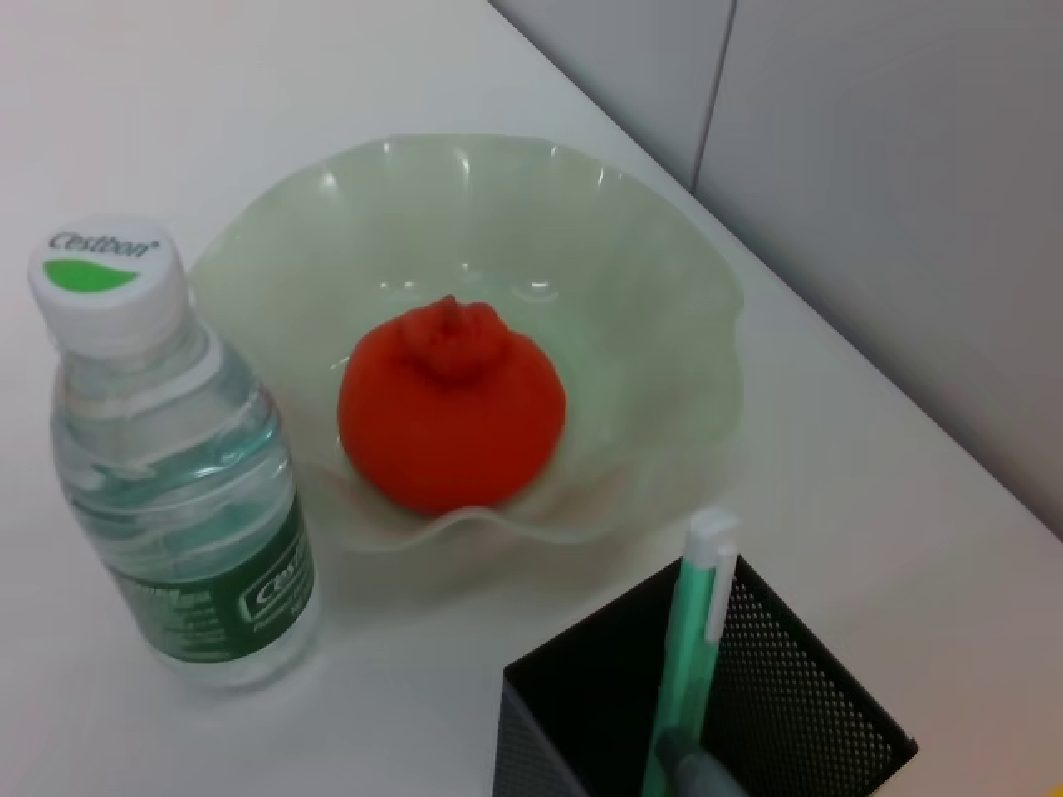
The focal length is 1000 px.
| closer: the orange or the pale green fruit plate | orange |
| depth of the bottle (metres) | 0.26 |
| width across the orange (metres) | 0.08 |
